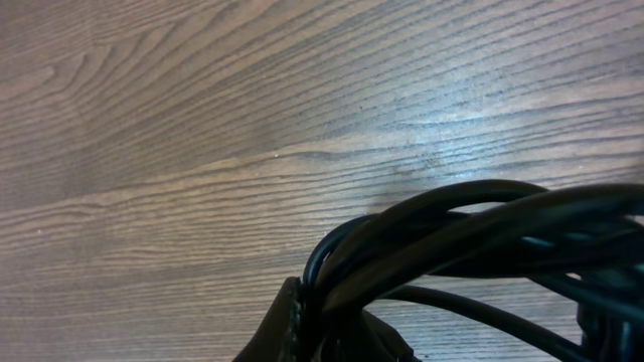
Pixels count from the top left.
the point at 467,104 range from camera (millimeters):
202
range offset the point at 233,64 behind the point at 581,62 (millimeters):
58
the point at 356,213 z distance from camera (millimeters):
216
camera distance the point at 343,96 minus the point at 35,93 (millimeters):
-75
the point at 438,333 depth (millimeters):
200
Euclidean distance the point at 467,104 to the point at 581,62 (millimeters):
65
